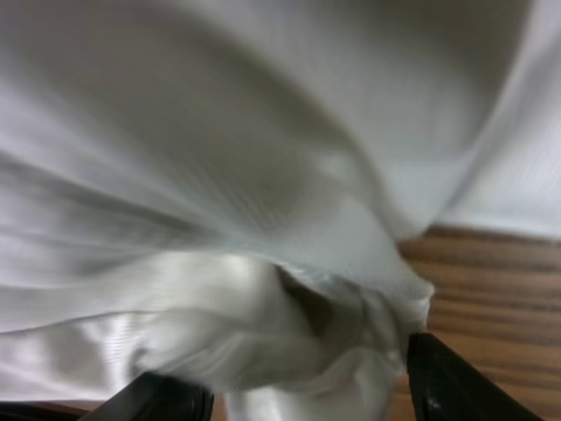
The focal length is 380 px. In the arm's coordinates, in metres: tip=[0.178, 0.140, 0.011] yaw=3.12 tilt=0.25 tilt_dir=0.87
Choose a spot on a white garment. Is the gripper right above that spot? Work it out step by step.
White garment: at (201, 140)
Where the gripper would land: (325, 312)
Offset right in the image ≈ -0.030 m
Offset up in the image ≈ 0.046 m
Image right, in the arm's axes = (cos(yaw), sin(yaw)) = (cos(3.12), sin(3.12)) = (-1.000, 0.022)
Image up, in the arm's axes = (-sin(yaw), cos(yaw)) = (-0.022, -1.000)
Move = offset right × image right + offset up × image up = -0.030 × (-1.000, 0.022) + 0.046 × (-0.022, -1.000) = (0.029, -0.047) m
Target = tip + move = (0.178, 0.140) + (0.029, -0.047) = (0.207, 0.093) m
Distance to move = √(0.029² + (-0.047)²) = 0.055 m
Lined up (within 0.02 m)? 0.055 ≥ 0.02, so no
